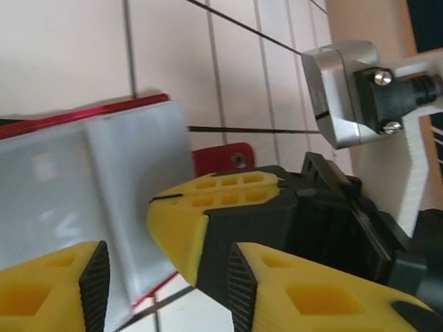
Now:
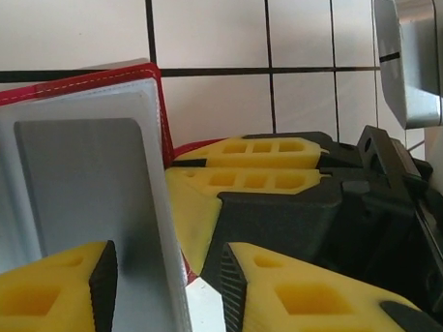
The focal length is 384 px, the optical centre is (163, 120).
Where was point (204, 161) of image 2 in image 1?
[181, 195]
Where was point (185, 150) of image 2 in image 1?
[162, 189]
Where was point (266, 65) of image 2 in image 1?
[219, 125]
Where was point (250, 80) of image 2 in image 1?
[208, 136]
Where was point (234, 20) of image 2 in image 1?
[195, 90]
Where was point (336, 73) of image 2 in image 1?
[275, 134]
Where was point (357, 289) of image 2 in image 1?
on the gripper
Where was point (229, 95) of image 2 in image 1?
[194, 147]
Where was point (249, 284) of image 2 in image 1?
on the gripper
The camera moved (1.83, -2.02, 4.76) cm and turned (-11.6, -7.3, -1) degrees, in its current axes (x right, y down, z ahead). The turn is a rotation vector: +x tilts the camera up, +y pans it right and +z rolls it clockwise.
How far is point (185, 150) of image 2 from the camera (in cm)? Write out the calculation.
In image 1: (162, 189)
Lens distortion: small
With the camera's turn undone = (162, 189) rotated by (11.6, 7.3, 1) degrees = (210, 111)
Disparity in y = 111 - 150 = -39 px
Pixels from centre = 111 - 120 = -9 px
Depth = (focal length * move down - pixels from centre * move ahead) / disparity = (384 * (-2.02) - (-9) * 4.76) / (-39) = (-775.68 - (-42.84)) / (-39) = -732.84 / (-39) = 18.8 cm
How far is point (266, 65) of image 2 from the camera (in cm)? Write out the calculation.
In image 1: (219, 125)
Lens distortion: small
With the camera's turn undone = (219, 125) rotated by (11.6, 7.3, 1) degrees = (272, 47)
Disparity in y = 47 - 65 = -18 px
Pixels from centre = 47 - 120 = -73 px
Depth = (focal length * move down - pixels from centre * move ahead) / disparity = (384 * (-2.02) - (-73) * 4.76) / (-18) = (-775.68 - (-347.48)) / (-18) = -428.2 / (-18) = 23.8 cm
